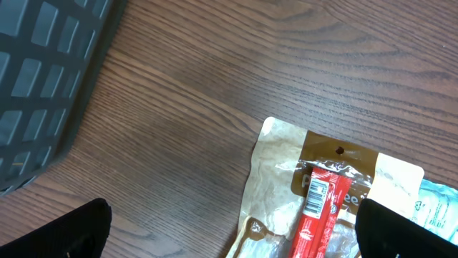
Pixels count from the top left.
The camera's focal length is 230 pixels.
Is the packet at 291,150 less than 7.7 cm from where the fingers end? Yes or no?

No

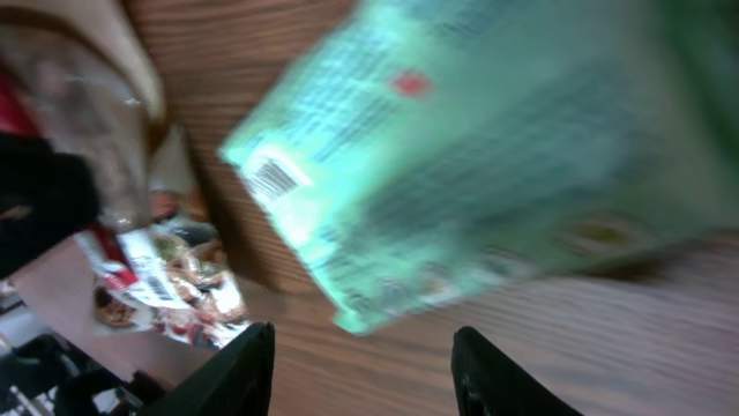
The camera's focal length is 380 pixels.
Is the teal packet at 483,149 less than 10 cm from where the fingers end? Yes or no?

Yes

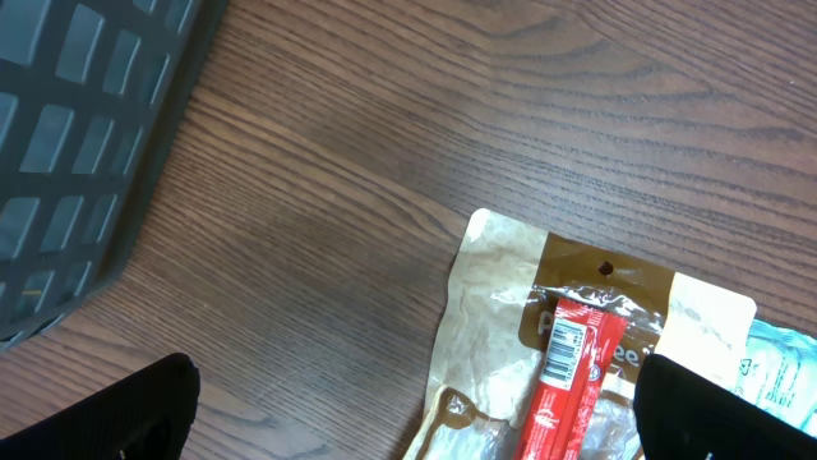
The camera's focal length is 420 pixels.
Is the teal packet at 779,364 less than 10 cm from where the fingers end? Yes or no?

No

